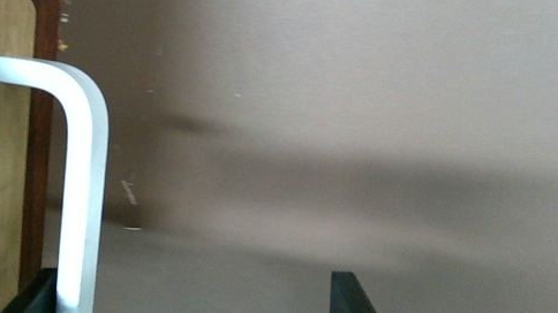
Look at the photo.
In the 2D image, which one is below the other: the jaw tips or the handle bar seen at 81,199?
The jaw tips

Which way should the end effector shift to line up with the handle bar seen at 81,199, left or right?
Left

